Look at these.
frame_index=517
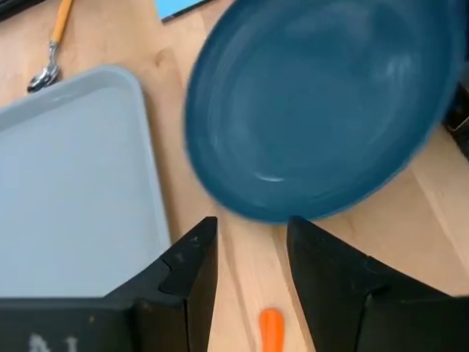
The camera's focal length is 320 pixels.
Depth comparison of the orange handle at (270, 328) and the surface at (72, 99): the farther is the surface at (72, 99).
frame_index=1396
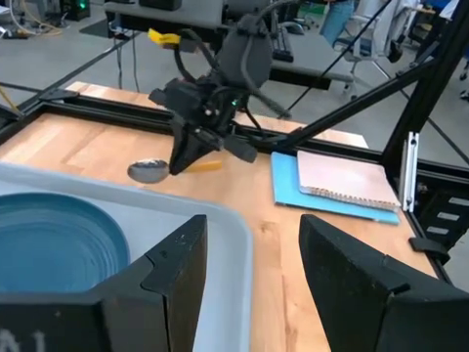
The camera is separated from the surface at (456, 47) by 52.6 centimeters.
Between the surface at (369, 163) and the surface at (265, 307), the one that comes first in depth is the surface at (265, 307).
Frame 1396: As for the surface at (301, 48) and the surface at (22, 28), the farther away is the surface at (22, 28).
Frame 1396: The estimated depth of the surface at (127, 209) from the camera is 46.3 centimeters.
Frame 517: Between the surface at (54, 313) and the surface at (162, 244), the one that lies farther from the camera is the surface at (162, 244).
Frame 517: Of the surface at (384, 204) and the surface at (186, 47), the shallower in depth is the surface at (384, 204).
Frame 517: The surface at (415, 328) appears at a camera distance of 4.5 centimeters.
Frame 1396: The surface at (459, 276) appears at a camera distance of 165.8 centimeters.
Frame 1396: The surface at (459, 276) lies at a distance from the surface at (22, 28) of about 452.5 centimeters.
